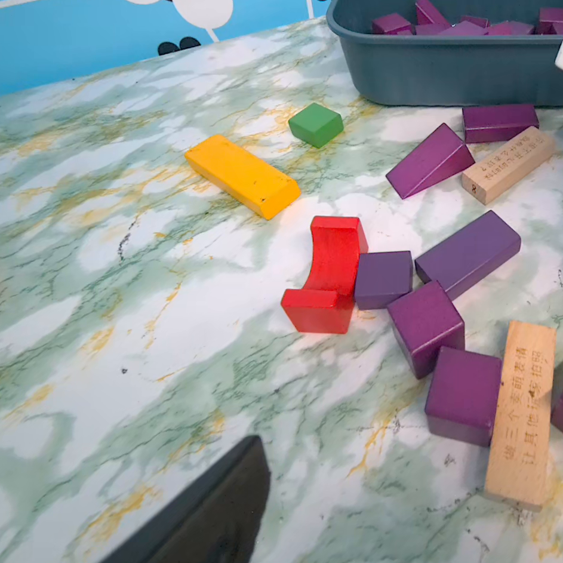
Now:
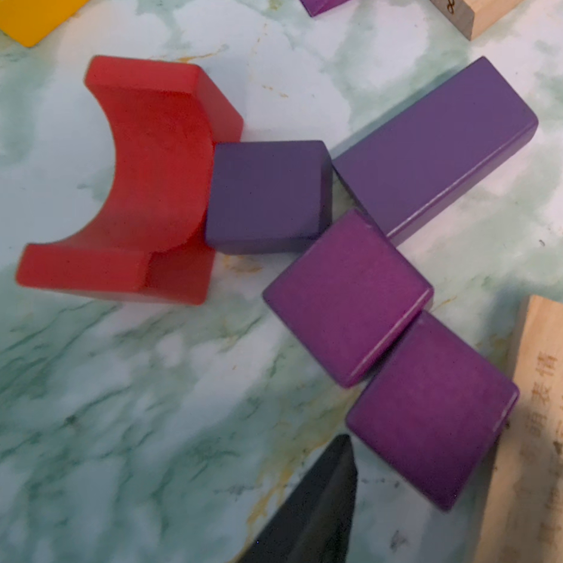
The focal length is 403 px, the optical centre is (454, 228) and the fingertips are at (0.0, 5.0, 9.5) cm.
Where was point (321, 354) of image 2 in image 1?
[409, 343]
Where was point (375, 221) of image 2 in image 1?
[439, 282]
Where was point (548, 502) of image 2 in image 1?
[528, 422]
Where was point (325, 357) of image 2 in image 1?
[411, 345]
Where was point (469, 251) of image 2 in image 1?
[487, 307]
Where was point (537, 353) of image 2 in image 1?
[515, 347]
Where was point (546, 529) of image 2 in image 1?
[528, 436]
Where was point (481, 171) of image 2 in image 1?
[491, 263]
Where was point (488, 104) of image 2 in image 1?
[494, 231]
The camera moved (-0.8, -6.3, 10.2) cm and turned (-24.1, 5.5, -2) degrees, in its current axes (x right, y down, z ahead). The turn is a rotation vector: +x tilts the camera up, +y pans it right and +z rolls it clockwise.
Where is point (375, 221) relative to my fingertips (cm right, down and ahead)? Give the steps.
Match in image 1: (439, 282)
Lens distortion: small
Corrected for the turn = (439, 282) rotated by (24.1, -5.5, 2) degrees = (399, 107)
Disparity in y = 107 − 221 = -114 px
Pixels from centre = 107 − 228 = -121 px
Depth = (focal length × move down − pixels from centre × move ahead) ÷ disparity = (403 × (-6.3) − (-121) × 10.2) ÷ (-114) = (-2538.9 − (-1234.2)) ÷ (-114) = -1304.7 ÷ (-114) = 11.4 cm
Right of the camera = (x − centre x) × depth ÷ focal length = (375 − 454) × 11.4 ÷ 403 = -2.2 cm
Down from the camera = (y − centre y) × depth ÷ focal length = (221 − 228) × 11.4 ÷ 403 = -0.2 cm
From the fingertips = (right, down, depth) − fingertips = (-2.2, -0.2, 11.4) − (0.0, 5.0, 9.5) = (-2.2, -5.2, 1.9) cm
If I closed now, would that point be between the fingertips? no
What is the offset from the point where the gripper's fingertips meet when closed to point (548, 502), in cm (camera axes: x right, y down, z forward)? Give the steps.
Match in image 1: (528, 422)
Lens distortion: small
Corrected for the turn = (528, 422) rotated by (24.1, -5.5, 2) degrees = (480, 240)
Disparity in y = 240 − 502 = -262 px
Pixels from centre = 240 − 228 = 12 px
Depth = (focal length × move down − pixels from centre × move ahead) ÷ disparity = (403 × (-6.3) − 12 × 10.2) ÷ (-262) = (-2538.9 − 122.4) ÷ (-262) = -2661.3 ÷ (-262) = 10.2 cm
Right of the camera ≈ 2.4 cm
Down from the camera ≈ 6.5 cm
From the fingertips = (right, down, depth) − fingertips = (2.4, 6.5, 10.2) − (0.0, 5.0, 9.5) = (2.4, 1.5, 0.7) cm
If I closed now, would that point be between the fingertips? maybe
